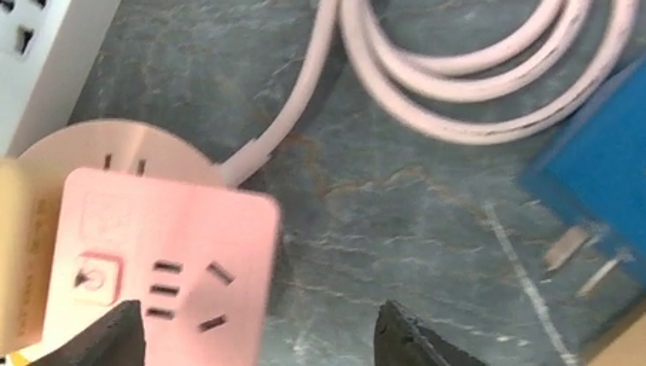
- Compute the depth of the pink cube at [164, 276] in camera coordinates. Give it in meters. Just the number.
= 0.162
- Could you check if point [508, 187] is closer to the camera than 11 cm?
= no
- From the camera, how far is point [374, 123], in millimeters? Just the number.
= 242
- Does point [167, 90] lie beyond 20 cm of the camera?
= yes
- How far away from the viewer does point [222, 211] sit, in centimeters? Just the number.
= 16.4
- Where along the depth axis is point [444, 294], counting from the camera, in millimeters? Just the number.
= 235
